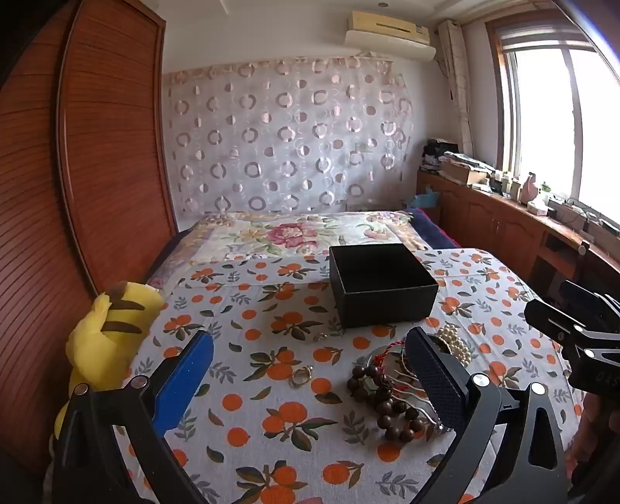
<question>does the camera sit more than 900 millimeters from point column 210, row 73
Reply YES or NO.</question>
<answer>YES</answer>
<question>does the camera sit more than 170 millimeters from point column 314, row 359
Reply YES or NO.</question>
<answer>YES</answer>
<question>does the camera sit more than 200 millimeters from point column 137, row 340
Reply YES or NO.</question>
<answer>YES</answer>
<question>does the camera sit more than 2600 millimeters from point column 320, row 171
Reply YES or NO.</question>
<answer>NO</answer>
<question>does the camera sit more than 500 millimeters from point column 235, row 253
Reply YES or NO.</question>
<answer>YES</answer>
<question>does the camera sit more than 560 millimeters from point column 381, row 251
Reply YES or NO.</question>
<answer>NO</answer>
